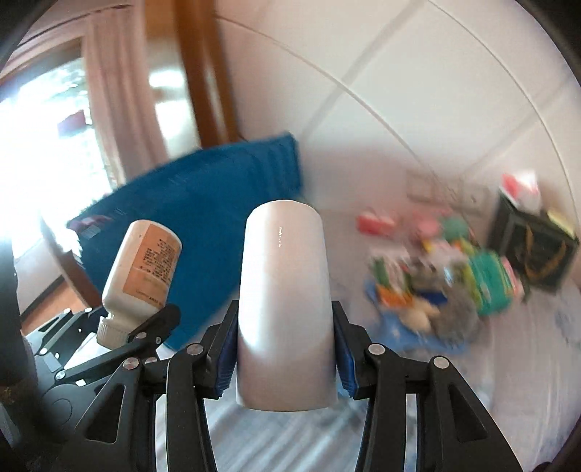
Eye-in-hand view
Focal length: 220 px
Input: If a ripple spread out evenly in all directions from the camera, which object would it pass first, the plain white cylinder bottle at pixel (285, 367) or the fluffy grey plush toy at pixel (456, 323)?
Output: the plain white cylinder bottle
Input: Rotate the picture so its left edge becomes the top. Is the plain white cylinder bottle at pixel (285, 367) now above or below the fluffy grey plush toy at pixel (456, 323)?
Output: above
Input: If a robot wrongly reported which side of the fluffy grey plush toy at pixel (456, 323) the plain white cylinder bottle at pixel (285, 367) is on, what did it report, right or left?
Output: right
